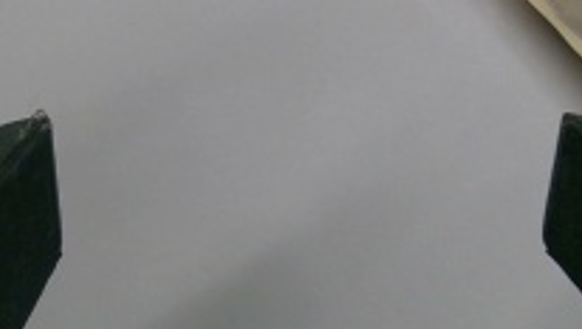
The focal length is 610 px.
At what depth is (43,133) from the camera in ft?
0.302

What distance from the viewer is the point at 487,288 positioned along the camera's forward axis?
15.0 cm

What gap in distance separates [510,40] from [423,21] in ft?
0.087

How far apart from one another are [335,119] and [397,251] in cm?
4.2

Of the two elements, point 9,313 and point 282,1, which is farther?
point 282,1

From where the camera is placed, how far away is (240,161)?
16.6 cm

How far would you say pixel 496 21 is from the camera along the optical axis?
0.194 meters

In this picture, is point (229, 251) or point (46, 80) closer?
point (229, 251)

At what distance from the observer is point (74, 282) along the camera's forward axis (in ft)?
0.486

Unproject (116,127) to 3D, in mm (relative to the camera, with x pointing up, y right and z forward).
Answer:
(11, -50, 171)

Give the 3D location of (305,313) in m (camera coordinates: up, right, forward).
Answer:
(-0.034, 0.003, 0.146)

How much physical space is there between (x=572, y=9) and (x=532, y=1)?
1.1cm

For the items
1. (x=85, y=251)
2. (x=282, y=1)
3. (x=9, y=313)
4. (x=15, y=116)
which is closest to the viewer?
(x=9, y=313)

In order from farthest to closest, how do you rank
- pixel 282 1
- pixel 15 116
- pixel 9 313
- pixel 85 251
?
pixel 282 1 → pixel 15 116 → pixel 85 251 → pixel 9 313

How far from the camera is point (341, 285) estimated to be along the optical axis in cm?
15.0

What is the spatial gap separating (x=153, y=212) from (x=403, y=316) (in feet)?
0.218

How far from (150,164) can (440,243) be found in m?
0.078

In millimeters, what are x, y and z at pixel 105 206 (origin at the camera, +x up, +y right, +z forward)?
(-11, -49, 158)

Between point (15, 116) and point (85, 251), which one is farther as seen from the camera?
point (15, 116)

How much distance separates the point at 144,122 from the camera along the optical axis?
0.172m

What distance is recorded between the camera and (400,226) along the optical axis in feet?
0.518

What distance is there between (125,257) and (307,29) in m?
0.090

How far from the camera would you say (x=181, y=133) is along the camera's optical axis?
0.171 meters
